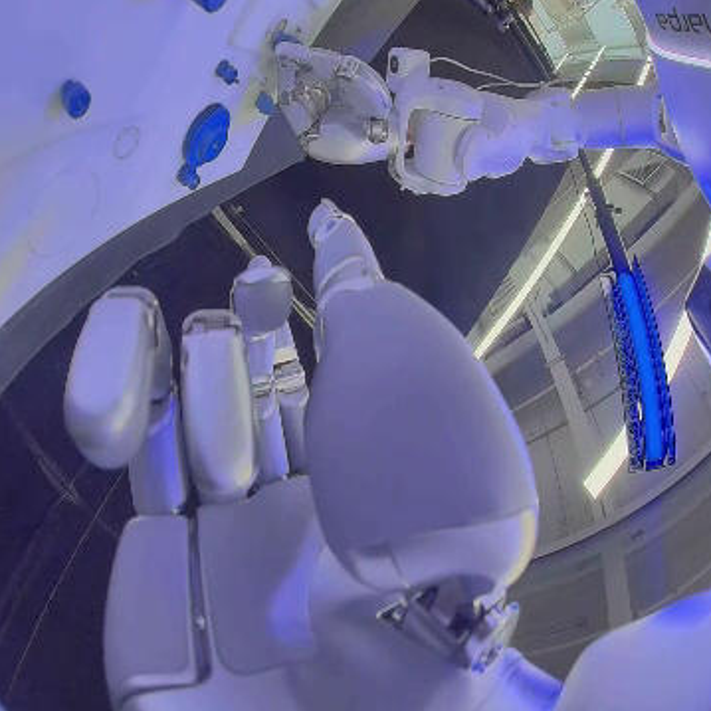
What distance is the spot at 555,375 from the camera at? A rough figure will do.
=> I'd say 85 inches.
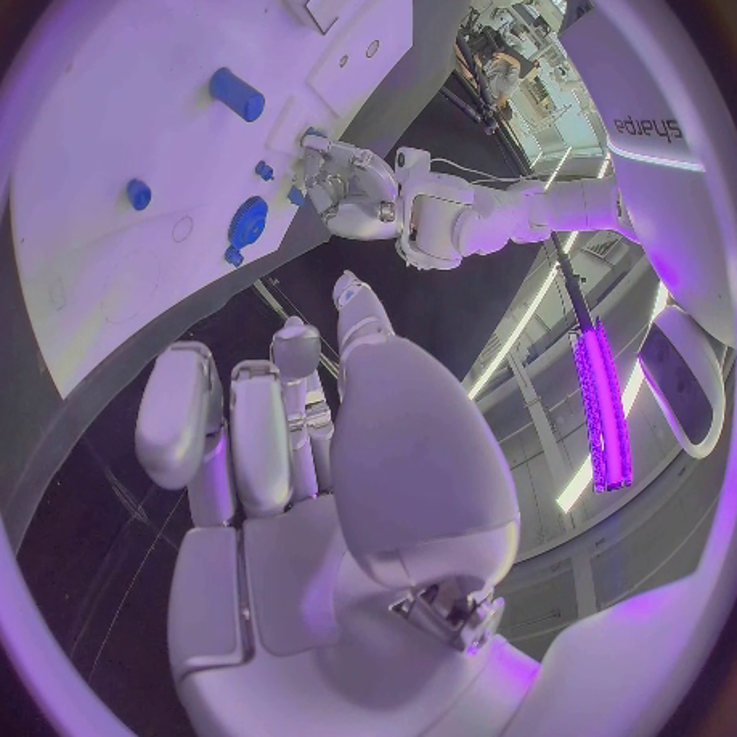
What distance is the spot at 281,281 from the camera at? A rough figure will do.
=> I'd say 37 inches.
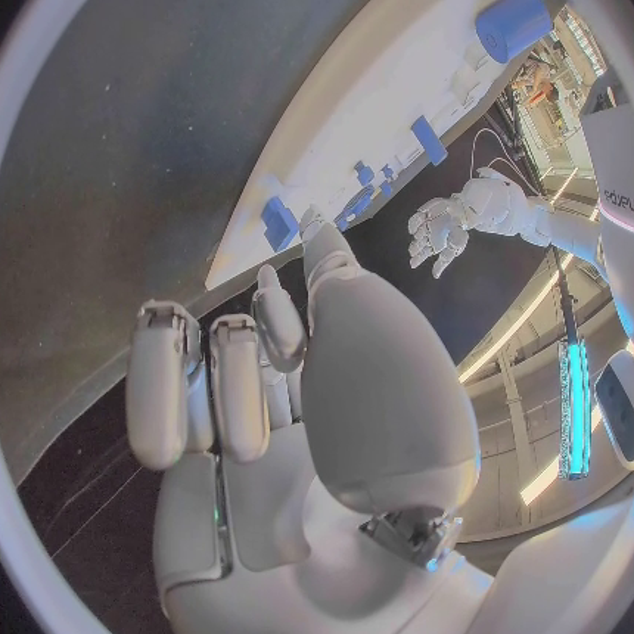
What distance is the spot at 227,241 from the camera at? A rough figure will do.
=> I'd say 5 inches.
